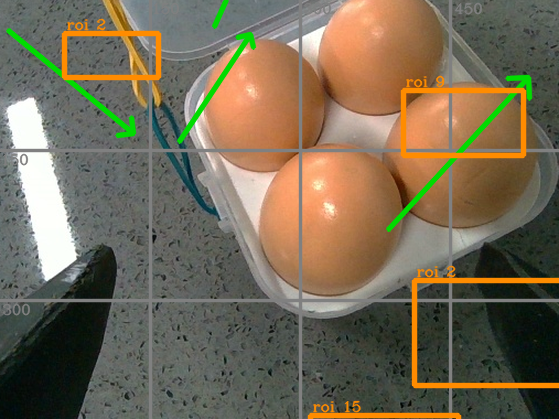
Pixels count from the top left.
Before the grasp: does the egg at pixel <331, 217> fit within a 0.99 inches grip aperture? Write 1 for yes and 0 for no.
0

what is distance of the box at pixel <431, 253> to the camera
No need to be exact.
5 inches

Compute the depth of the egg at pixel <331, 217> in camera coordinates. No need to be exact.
5 inches

